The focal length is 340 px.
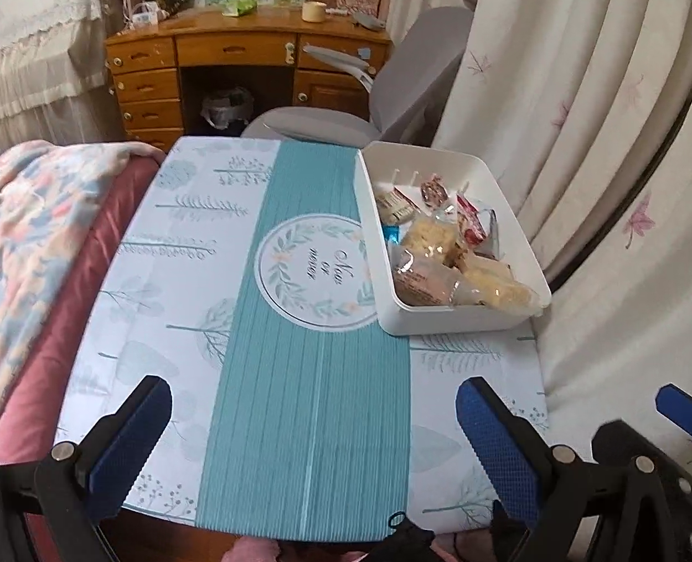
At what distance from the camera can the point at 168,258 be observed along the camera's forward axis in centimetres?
45.1

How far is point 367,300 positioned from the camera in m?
0.471

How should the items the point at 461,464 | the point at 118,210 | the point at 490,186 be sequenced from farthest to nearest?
the point at 118,210
the point at 490,186
the point at 461,464

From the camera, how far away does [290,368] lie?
0.397 meters

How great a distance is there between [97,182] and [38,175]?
318mm

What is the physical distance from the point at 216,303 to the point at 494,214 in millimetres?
446

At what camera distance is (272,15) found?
110.3 centimetres

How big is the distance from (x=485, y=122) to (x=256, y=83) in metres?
1.419

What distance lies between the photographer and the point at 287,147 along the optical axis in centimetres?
63.7

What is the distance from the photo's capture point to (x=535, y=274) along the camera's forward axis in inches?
17.92

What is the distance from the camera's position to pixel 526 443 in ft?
0.247

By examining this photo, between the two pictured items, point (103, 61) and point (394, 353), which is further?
point (103, 61)

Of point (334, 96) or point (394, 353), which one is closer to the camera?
point (394, 353)

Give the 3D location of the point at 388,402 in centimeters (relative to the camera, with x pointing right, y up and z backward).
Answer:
(5.4, -14.7, -39.4)

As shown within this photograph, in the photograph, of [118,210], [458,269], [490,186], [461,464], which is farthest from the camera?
[118,210]

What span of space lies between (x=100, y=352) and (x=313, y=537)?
0.347m

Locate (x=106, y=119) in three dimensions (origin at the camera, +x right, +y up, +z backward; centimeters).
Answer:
(-111.3, 78.3, -118.6)

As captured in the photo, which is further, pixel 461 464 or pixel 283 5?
pixel 283 5

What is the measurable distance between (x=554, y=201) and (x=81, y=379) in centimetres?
71.1

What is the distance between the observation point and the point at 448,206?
602 millimetres

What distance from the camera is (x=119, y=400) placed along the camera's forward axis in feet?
1.069

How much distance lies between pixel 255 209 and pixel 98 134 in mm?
1314

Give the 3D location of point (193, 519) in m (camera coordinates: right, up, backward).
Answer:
(-0.157, -0.259, -0.274)
